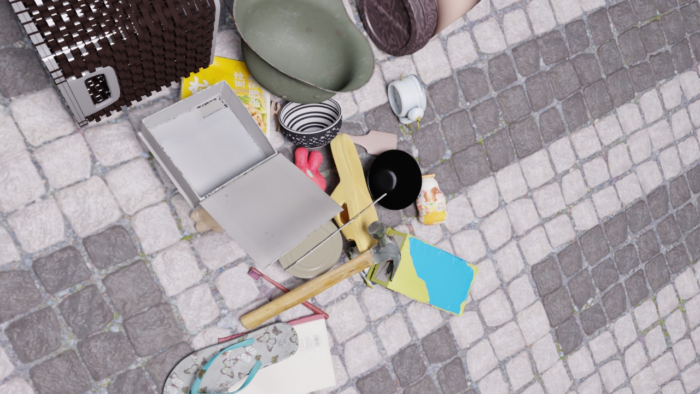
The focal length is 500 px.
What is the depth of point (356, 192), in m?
0.95
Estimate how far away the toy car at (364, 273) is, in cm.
104.3
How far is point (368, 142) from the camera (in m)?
1.04
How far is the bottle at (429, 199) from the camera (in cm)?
107.6
